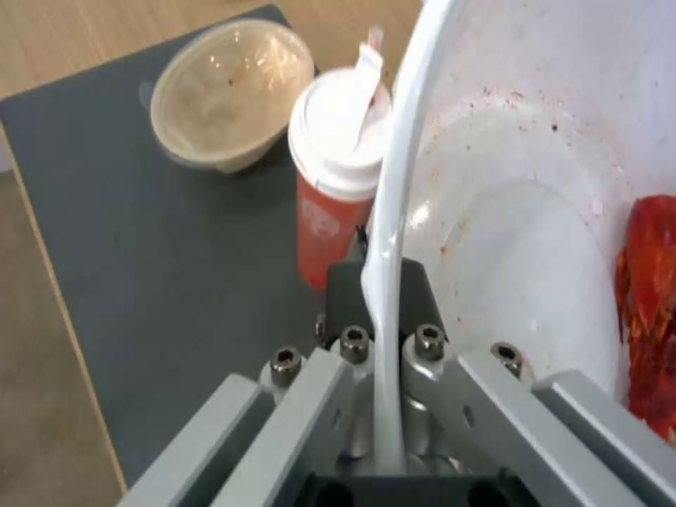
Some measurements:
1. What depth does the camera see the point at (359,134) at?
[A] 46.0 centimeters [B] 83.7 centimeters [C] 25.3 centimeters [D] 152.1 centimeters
C
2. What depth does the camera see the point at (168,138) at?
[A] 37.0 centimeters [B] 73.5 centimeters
A
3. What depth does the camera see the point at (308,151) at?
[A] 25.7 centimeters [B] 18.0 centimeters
A
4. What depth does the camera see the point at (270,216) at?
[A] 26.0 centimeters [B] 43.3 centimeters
B
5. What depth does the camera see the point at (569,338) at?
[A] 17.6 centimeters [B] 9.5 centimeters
A
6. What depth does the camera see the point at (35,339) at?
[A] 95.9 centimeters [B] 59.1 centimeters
A
